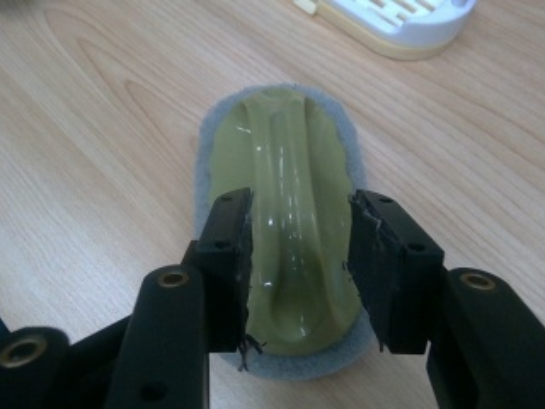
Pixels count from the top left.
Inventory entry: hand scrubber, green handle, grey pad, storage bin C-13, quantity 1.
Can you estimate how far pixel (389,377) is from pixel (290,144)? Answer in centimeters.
10.8
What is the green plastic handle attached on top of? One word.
Pad
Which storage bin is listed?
Bin C-13
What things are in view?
A scrubber with a green handle, a white slotted plastic item and black gripper jaws are over a wood-grain surface.
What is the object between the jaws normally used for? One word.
Cleaning
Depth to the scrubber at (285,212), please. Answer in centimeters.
14.3
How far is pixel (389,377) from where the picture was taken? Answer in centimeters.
15.9
